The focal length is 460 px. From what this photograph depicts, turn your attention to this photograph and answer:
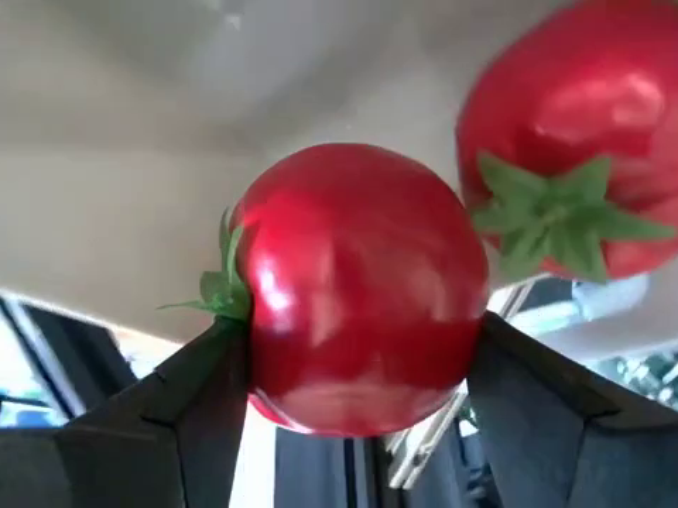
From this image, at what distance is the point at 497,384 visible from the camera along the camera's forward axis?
0.084 metres

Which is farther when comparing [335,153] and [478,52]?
[478,52]

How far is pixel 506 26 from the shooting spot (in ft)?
0.425

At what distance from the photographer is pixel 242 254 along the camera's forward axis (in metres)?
0.090

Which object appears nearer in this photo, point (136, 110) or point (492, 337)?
point (492, 337)

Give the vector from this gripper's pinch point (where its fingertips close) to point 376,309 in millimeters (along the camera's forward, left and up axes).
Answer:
(-29, -2, 10)

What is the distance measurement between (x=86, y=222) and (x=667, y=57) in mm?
129

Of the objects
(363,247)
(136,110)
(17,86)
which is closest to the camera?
(363,247)

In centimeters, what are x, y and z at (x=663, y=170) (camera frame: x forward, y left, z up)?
(9.1, -6.2, 1.6)

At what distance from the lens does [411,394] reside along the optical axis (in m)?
0.087

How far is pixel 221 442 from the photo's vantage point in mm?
78

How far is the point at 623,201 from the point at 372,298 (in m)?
0.057

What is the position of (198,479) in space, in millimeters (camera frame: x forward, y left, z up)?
(68, 21, -34)

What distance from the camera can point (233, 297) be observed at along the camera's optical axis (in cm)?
8.9

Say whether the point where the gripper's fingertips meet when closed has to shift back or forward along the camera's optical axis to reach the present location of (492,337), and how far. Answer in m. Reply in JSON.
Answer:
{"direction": "back", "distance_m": 0.019}

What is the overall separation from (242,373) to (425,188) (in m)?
0.051

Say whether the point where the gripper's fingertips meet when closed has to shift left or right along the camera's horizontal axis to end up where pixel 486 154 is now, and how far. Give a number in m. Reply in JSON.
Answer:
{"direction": "right", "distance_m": 0.028}

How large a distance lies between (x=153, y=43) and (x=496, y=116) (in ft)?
0.309

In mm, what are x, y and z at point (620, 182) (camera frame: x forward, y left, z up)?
(93, -56, 14)

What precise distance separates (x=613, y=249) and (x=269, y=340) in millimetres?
73

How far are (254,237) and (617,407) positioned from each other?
6.4cm

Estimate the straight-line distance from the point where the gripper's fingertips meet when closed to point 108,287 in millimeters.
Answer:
63

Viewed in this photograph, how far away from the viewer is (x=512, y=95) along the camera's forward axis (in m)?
0.100

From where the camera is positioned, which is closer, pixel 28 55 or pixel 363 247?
pixel 363 247

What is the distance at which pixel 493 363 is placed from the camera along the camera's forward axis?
0.086 m

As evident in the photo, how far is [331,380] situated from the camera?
8.4 centimetres

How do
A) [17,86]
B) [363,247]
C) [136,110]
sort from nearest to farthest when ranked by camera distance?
[363,247] < [17,86] < [136,110]
